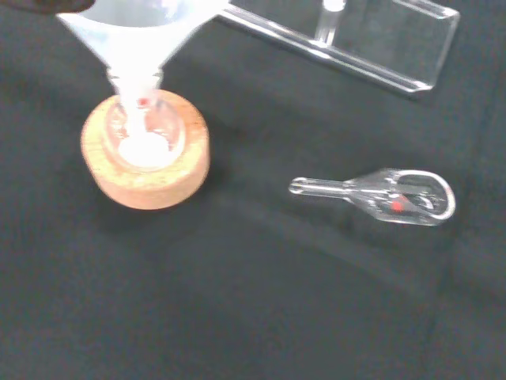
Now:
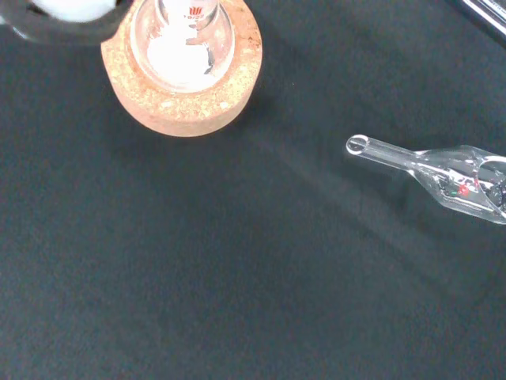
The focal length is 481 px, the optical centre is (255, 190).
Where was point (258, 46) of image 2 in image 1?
[203, 127]
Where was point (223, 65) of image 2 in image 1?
[177, 145]
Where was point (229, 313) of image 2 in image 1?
[220, 344]
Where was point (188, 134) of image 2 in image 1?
[163, 204]
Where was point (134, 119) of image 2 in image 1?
[117, 203]
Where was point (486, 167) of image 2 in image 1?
[403, 180]
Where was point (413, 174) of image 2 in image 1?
[349, 200]
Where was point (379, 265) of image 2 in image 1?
[341, 280]
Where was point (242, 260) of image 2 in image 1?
[223, 297]
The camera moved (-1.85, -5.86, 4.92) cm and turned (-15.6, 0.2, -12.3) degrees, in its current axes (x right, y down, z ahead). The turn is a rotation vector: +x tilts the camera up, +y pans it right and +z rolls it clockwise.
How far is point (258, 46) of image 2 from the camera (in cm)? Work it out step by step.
In image 1: (203, 127)
Lens distortion: small
Corrected for the turn = (203, 127) rotated by (15.6, -0.2, 12.3) degrees = (228, -25)
Disparity in y = -25 − 46 = -71 px
Pixels from centre = -25 − 190 = -215 px
Depth = (focal length × move down − pixels from centre × move ahead) ÷ disparity = (481 × (-5.86) − (-215) × 4.92) ÷ (-71) = (-2818.66 − (-1057.8)) ÷ (-71) = -1760.86 ÷ (-71) = 24.8 cm
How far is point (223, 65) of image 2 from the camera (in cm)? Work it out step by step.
In image 1: (177, 145)
Lens distortion: small
Corrected for the turn = (177, 145) rotated by (15.6, -0.2, 12.3) degrees = (197, -11)
Disparity in y = -11 − 65 = -76 px
Pixels from centre = -11 − 190 = -201 px
Depth = (focal length × move down − pixels from centre × move ahead) ÷ disparity = (481 × (-5.86) − (-201) × 4.92) ÷ (-76) = (-2818.66 − (-988.92)) ÷ (-76) = -1829.74 ÷ (-76) = 24.1 cm
